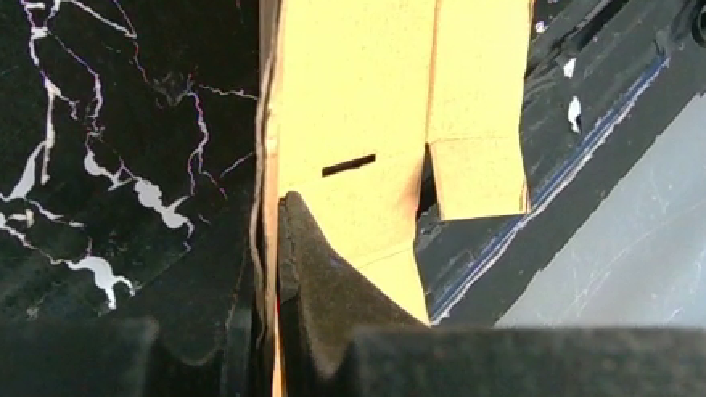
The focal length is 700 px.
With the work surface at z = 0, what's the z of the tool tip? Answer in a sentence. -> I'd estimate 4.2 inches.
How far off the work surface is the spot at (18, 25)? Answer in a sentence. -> It's 0.0 inches up.
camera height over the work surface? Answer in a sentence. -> It's 8.6 inches up.
